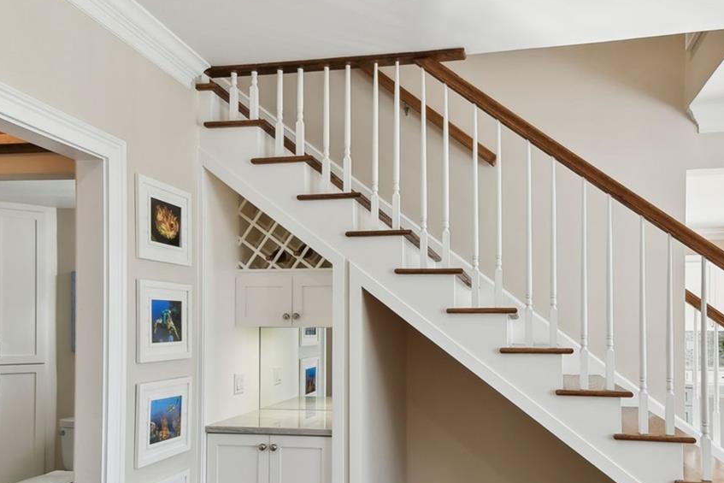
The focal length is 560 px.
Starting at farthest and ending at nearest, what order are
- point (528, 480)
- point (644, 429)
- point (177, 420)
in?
point (528, 480) → point (177, 420) → point (644, 429)

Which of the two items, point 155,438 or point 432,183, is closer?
point 155,438

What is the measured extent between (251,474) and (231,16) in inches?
80.2

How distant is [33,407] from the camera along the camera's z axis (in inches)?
154

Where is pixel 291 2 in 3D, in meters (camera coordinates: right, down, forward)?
(-0.26, -0.92, 2.39)

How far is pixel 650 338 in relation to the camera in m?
2.92

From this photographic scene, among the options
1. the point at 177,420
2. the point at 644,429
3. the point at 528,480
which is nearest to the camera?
the point at 644,429

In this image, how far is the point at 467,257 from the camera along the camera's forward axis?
11.0ft

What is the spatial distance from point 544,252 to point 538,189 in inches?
14.2

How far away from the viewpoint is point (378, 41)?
2700 mm

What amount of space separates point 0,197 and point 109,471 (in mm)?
2644

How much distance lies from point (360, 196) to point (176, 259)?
89 centimetres

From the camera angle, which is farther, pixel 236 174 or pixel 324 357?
pixel 324 357

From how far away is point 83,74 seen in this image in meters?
2.18

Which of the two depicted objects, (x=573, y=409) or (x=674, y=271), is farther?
(x=674, y=271)

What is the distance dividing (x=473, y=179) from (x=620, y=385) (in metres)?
1.37

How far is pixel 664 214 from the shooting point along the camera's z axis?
7.16 ft

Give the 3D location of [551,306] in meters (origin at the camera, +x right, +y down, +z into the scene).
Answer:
(0.85, 0.30, 2.44)

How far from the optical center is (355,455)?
8.09ft

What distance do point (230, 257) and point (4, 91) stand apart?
1.40 m

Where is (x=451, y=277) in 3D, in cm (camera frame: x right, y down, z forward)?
(42, 17, 253)

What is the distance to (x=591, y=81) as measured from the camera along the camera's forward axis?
10.7ft

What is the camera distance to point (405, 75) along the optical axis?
3.46 meters
